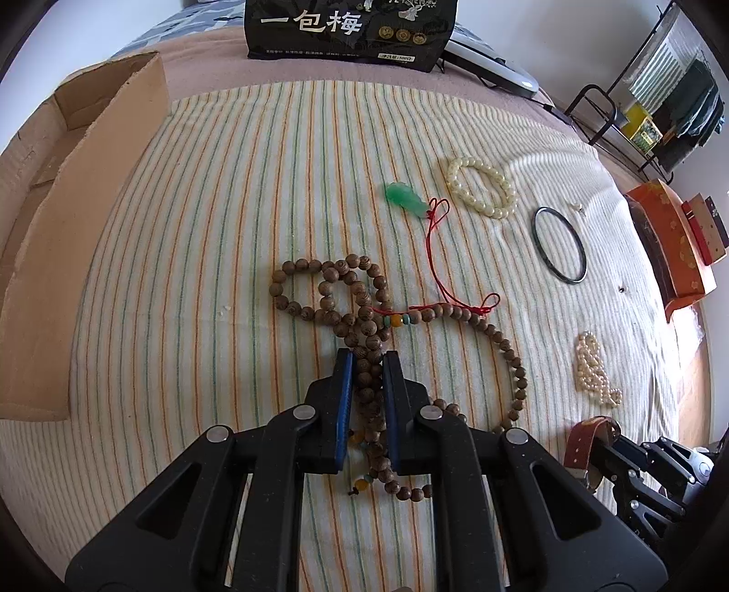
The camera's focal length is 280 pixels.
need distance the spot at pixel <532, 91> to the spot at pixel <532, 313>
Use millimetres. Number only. 394
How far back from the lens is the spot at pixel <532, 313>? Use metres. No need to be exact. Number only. 0.16
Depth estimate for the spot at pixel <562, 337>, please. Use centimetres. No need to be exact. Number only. 16
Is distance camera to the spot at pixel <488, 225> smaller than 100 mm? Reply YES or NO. NO
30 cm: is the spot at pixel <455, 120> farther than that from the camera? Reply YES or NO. NO
